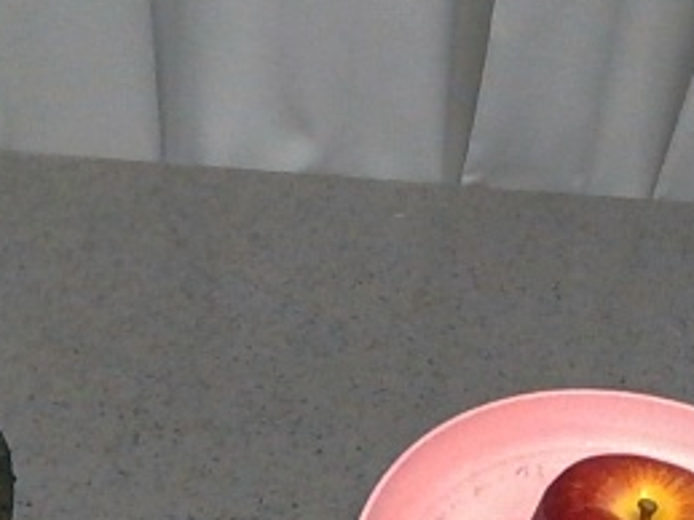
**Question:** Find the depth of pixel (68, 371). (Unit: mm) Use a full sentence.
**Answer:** Pixel (68, 371) is at a depth of 538 mm.

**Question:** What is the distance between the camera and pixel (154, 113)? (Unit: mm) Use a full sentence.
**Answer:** Relative to the camera, pixel (154, 113) sits at a depth of 703 mm.

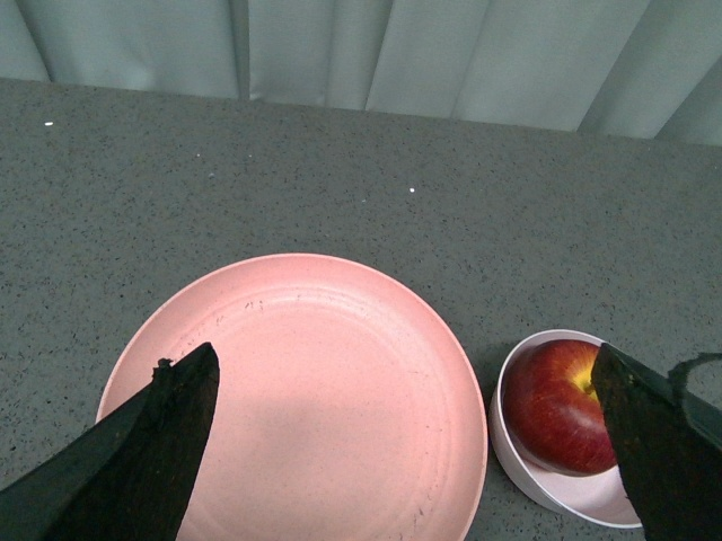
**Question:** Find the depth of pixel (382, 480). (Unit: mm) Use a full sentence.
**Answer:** Pixel (382, 480) is at a depth of 267 mm.

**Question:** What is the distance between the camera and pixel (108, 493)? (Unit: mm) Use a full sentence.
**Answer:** Relative to the camera, pixel (108, 493) sits at a depth of 64 mm.

